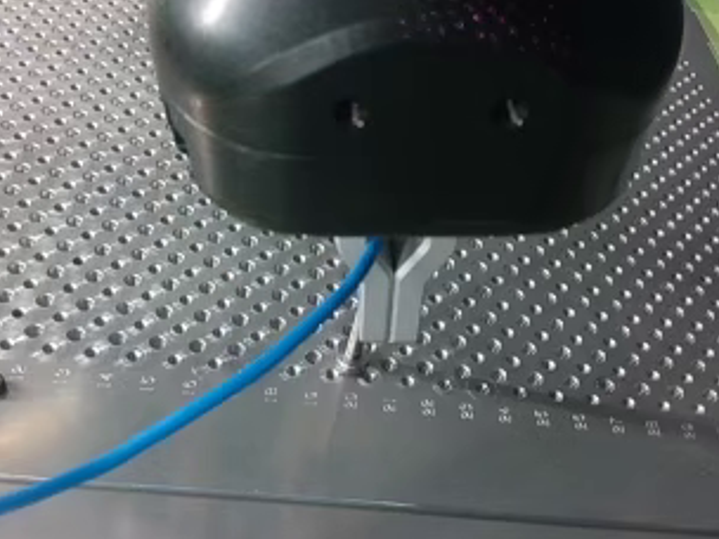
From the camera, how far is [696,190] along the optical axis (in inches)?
21.04

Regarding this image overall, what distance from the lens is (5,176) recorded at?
42.5 centimetres

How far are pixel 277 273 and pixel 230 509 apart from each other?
5.80 inches

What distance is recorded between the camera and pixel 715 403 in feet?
1.30

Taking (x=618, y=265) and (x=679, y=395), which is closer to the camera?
(x=679, y=395)

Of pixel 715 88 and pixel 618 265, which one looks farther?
pixel 715 88

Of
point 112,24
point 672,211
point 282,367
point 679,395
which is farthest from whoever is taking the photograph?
point 112,24

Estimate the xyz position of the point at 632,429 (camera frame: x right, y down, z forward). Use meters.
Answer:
(0.141, 0.083, 0.376)

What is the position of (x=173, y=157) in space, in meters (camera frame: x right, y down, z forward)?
(-0.120, -0.072, 0.462)

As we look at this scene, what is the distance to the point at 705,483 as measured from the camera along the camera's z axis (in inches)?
14.18

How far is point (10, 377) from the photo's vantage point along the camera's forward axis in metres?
0.33

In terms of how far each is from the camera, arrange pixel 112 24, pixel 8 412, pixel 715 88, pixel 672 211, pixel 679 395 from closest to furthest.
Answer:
pixel 8 412, pixel 679 395, pixel 672 211, pixel 112 24, pixel 715 88

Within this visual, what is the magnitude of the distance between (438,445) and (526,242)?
0.17 meters

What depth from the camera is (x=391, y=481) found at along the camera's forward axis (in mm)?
331

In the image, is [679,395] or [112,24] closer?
[679,395]

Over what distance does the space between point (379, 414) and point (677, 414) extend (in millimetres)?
162

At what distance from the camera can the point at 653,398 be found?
39.2cm

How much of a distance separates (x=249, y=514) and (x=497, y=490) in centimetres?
11.6

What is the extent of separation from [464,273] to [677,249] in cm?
15.6

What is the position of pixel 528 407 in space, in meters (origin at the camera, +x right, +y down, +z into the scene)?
(0.088, 0.072, 0.374)

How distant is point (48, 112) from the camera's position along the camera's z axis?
473 mm

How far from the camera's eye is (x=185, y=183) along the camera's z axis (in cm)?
44.7

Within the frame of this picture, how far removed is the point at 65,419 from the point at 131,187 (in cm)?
16.3
